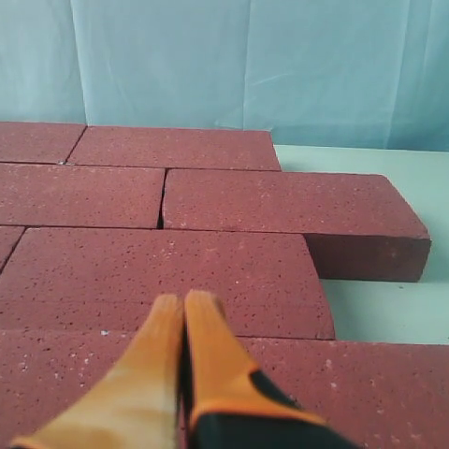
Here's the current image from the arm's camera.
How far does the hand have to reach forward to get level with the brick at (363, 233), in mm? Answer: 263
Identify whether the brick at (363, 233) is left or right of the gripper in the image. Answer: right
